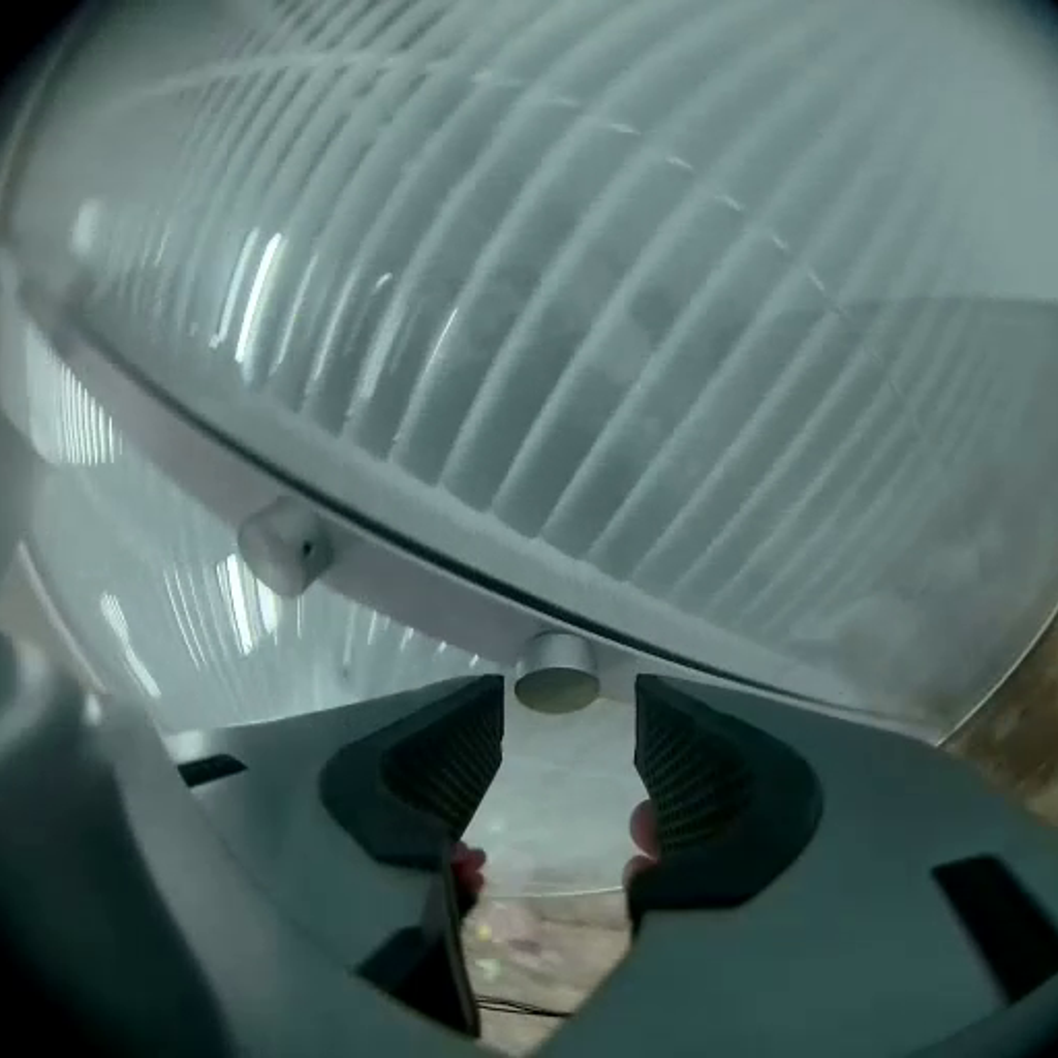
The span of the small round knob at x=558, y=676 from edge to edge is 27 millimeters.
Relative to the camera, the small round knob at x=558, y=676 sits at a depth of 95 millimeters.
